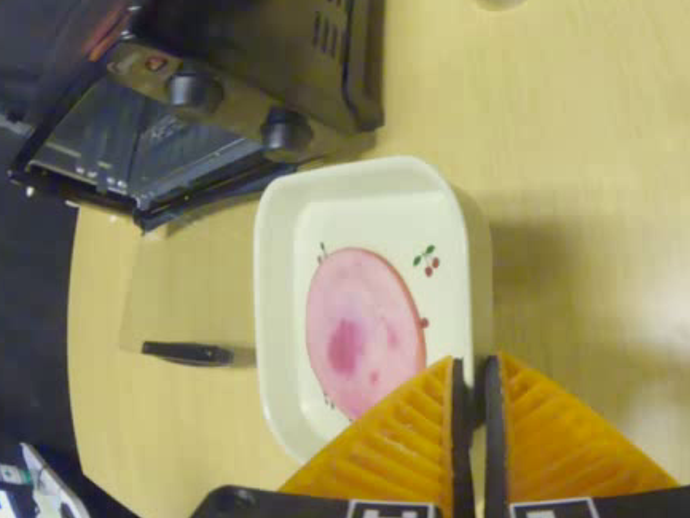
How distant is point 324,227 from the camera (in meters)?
0.23

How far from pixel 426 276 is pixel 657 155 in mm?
150

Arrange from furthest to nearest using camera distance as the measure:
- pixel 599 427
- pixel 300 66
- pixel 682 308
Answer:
pixel 300 66 → pixel 682 308 → pixel 599 427

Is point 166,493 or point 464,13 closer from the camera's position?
point 464,13

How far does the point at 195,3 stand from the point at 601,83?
0.25 meters

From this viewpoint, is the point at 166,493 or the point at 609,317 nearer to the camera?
the point at 609,317

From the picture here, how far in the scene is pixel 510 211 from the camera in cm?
28.2

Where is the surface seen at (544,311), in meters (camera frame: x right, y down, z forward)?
(0.103, 0.034, 0.258)

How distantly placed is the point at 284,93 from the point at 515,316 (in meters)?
0.20

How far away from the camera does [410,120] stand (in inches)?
13.84

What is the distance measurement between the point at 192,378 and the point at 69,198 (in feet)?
0.82

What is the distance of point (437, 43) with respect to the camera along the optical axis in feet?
1.14

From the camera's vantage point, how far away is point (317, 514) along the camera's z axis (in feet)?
0.25

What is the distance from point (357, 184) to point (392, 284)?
4.7 centimetres

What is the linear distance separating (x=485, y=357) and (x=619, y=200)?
0.489 feet

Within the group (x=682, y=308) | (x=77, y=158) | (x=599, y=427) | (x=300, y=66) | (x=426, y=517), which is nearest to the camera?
(x=426, y=517)

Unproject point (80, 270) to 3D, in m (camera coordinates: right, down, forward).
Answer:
(-0.480, 0.046, 0.843)

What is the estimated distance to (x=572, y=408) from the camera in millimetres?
111

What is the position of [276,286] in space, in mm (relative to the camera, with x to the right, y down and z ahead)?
(-32, 15, 240)

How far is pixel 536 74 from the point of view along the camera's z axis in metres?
0.28

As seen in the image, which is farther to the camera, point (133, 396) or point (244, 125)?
point (133, 396)

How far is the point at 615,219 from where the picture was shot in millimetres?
236

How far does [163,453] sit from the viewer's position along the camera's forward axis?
1.764 feet
